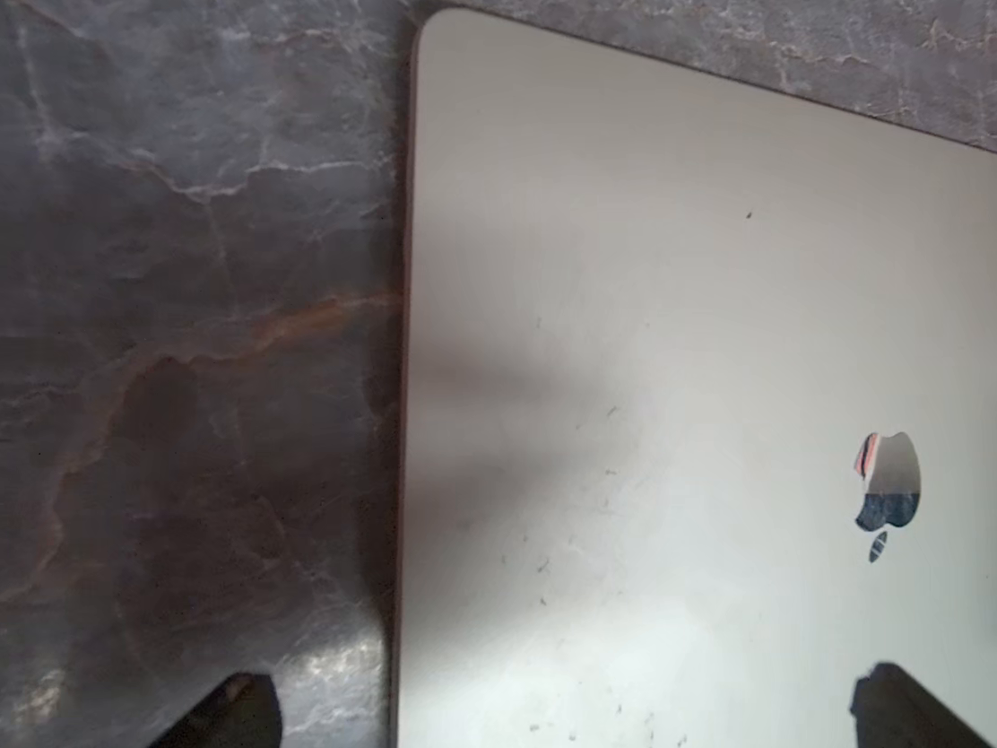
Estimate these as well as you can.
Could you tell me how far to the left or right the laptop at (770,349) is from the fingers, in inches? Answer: right: 2.4
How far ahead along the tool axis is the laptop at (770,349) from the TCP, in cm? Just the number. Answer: 9.5
